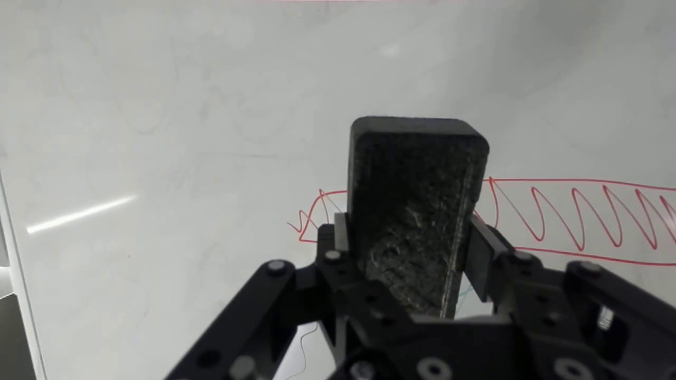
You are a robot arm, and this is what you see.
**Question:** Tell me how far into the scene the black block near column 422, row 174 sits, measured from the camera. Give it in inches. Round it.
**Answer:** I'd say 5 in.

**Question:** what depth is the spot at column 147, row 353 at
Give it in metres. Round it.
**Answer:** The depth is 0.48 m.

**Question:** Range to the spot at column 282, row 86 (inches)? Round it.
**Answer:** Depth: 14 in.

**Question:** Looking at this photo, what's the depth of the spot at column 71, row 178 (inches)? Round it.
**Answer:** That's 17 in.

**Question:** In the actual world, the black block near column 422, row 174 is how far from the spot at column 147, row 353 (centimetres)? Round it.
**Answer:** Just about 50 cm.

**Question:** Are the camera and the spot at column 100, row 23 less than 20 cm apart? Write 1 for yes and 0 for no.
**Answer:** 0

